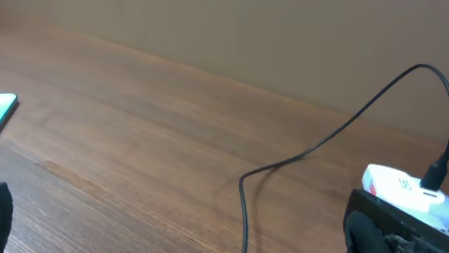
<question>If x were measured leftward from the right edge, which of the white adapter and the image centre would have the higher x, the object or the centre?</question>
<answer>the centre</answer>
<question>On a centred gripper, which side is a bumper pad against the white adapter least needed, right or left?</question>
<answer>left</answer>
